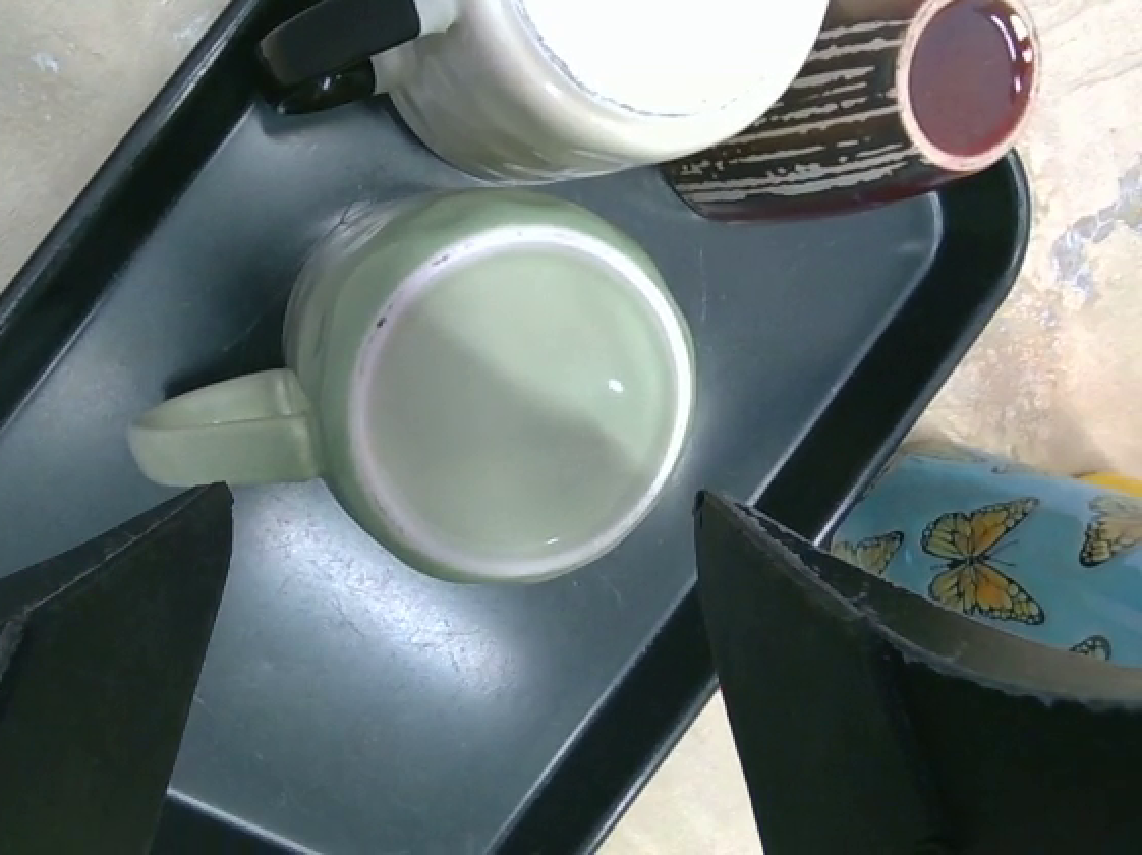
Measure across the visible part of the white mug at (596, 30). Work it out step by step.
Real size ≈ 11.2 cm
Edge pixels: (275, 30), (817, 30)
Size in the image = 817 - 275 = 542 px
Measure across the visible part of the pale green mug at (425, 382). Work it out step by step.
Real size ≈ 6.9 cm
Edge pixels: (374, 535), (490, 190)
Size in the image = √((490 - 374)² + (535 - 190)²) = 364 px
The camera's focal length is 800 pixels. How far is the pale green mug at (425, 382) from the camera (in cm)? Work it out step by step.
Distance = focal length · real size / size in the image = 800 · 6.9 / 364 = 15.2 cm
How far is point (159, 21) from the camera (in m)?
0.203
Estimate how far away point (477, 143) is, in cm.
19.1
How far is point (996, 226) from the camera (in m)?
0.271
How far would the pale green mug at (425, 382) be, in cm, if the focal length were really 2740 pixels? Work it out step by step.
Distance = focal length · real size / size in the image = 2740 · 6.9 / 364 = 51.9 cm
